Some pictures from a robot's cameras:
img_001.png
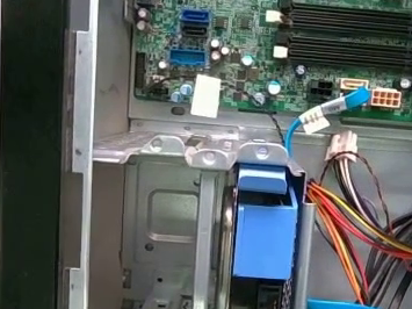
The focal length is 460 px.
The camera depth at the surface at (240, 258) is 162 mm.
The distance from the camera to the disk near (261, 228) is 161 mm.
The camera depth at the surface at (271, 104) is 296 mm.
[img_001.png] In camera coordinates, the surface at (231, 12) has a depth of 291 mm.
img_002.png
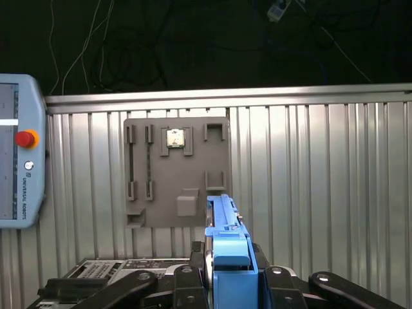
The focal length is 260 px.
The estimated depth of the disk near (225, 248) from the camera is 117 mm.
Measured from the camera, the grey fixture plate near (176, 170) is 506 mm away.
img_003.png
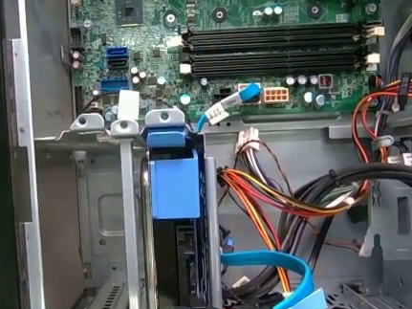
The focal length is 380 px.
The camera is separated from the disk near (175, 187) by 167 mm.
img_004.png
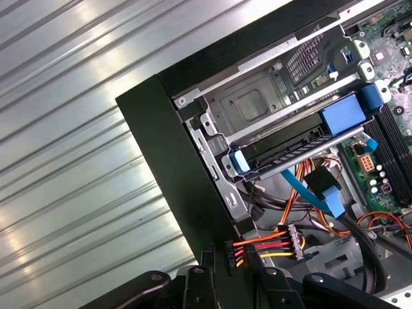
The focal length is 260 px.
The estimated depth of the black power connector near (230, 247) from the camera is 179 mm.
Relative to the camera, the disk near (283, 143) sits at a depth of 194 mm.
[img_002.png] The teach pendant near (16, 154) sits 481 mm from the camera.
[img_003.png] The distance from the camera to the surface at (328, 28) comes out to 313 mm.
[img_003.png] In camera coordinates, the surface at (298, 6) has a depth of 316 mm.
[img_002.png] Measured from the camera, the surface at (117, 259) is 518 mm away.
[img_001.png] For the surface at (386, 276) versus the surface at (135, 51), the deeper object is the surface at (135, 51).
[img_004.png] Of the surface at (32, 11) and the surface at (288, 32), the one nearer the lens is the surface at (288, 32).
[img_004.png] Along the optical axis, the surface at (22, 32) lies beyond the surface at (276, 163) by 157 mm.
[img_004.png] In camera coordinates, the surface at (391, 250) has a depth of 278 mm.
